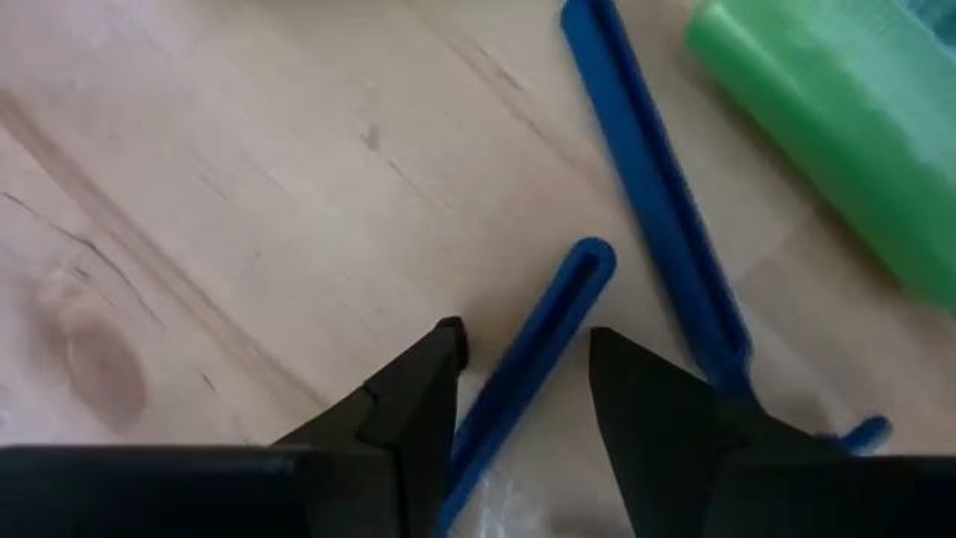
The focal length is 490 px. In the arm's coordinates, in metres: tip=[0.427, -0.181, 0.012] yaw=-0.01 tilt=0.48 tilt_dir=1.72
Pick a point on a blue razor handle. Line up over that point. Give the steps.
Blue razor handle: pixel (545, 320)
Going straight down, the gripper lands at: (525, 358)
Offset right in the picture ≈ 0.005 m
Offset up in the picture ≈ 0.008 m
Picture right, in the arm's axes = (cos(yaw), sin(yaw)) = (cos(-0.01), sin(-0.01)) = (1.000, -0.010)
Picture up, in the arm's axes = (-sin(yaw), cos(yaw)) = (0.010, 1.000)
Move = offset right × picture right + offset up × picture up = 0.005 × (1.000, -0.010) + 0.008 × (0.010, 1.000) = (0.005, 0.008) m
New position = tip + move = (0.427, -0.181) + (0.005, 0.008) = (0.432, -0.173) m
Length of the move = √(0.005² + 0.008²) = 0.009 m
Lined up already (within 0.02 m)? 0.009 < 0.02, so yes
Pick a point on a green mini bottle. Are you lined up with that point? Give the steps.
Green mini bottle: pixel (837, 120)
Going straight down, the gripper lands at: (525, 358)
Offset right in the picture ≈ 0.058 m
Offset up in the picture ≈ 0.045 m
Picture right, in the arm's axes = (cos(yaw), sin(yaw)) = (cos(-0.01), sin(-0.01)) = (1.000, -0.010)
Picture up, in the arm's axes = (-sin(yaw), cos(yaw)) = (0.010, 1.000)
Move = offset right × picture right + offset up × picture up = 0.058 × (1.000, -0.010) + 0.045 × (0.010, 1.000) = (0.058, 0.044) m
New position = tip + move = (0.427, -0.181) + (0.058, 0.044) = (0.485, -0.137) m
Length of the move = √(0.058² + 0.044²) = 0.073 m
Lined up (within 0.02 m)? 0.073 ≥ 0.02, so no
